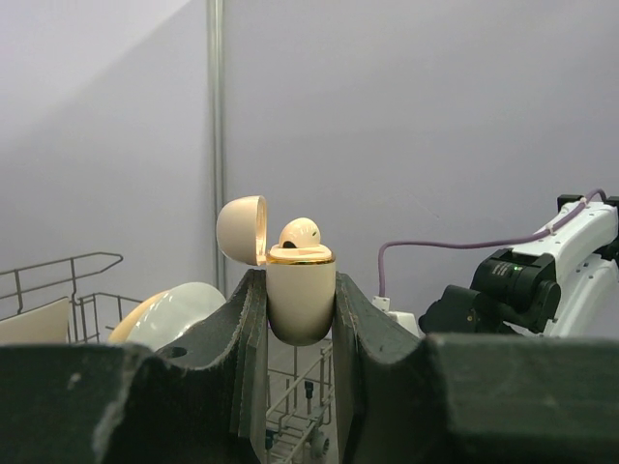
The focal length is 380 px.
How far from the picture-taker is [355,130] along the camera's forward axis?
0.864 meters

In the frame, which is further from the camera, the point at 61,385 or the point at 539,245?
the point at 539,245

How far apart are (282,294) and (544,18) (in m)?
0.829

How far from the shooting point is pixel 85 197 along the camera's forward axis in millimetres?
734

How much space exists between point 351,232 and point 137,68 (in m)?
0.594

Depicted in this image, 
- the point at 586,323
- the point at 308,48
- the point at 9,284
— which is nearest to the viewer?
the point at 586,323

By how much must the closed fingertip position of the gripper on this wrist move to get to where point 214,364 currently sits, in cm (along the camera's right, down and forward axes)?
(-1.2, 0.2, -9.0)

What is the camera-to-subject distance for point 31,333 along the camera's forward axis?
1.350ft

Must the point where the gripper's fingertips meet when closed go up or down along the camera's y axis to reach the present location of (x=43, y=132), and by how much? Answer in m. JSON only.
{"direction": "up", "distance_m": 0.196}

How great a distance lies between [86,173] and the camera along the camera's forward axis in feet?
2.402

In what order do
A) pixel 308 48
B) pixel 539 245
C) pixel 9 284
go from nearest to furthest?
pixel 539 245 → pixel 9 284 → pixel 308 48

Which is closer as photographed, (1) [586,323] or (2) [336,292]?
(2) [336,292]

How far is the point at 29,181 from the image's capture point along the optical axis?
0.646 m

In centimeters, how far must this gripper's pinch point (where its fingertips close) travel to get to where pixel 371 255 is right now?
74.4

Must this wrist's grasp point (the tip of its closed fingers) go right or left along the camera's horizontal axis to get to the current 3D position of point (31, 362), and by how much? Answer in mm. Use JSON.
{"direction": "left", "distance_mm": 21}

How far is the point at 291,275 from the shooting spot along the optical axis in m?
0.110

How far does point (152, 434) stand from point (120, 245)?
33.87 inches

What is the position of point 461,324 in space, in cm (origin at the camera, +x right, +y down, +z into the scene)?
(14.4, 8.6, 36.0)

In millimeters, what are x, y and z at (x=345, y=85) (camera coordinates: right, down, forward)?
(80, -338, 862)

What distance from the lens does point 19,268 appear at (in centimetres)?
64.3

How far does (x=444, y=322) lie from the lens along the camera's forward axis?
0.372 m

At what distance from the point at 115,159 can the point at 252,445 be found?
82.5cm

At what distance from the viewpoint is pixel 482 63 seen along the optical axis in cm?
73.7

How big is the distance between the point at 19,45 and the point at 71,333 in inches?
19.61

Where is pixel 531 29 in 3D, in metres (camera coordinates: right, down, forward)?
(0.410, -0.379, 0.696)

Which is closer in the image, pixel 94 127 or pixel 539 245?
pixel 539 245

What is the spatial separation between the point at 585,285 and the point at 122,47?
0.926 metres
